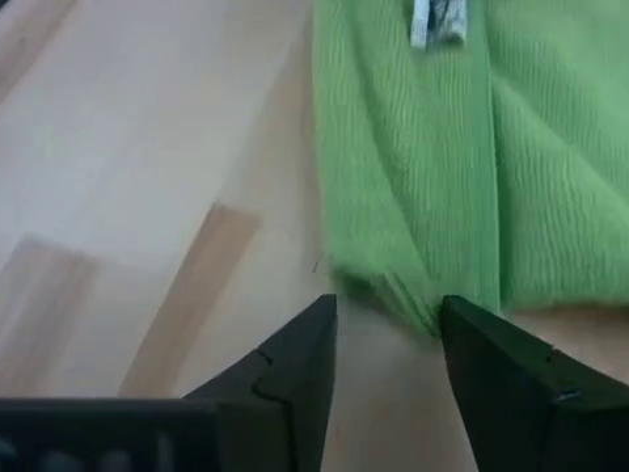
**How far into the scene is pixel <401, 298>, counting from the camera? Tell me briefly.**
From the viewpoint of this photo, pixel <401, 298> is 109 mm away.

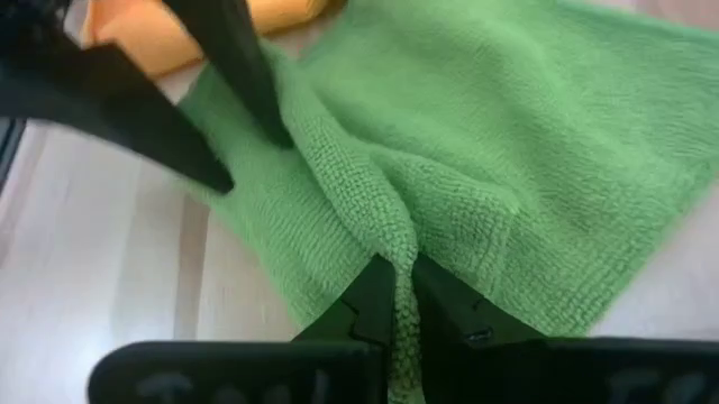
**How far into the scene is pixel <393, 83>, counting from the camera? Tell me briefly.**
From the viewpoint of this photo, pixel <393, 83> is 154 mm away.

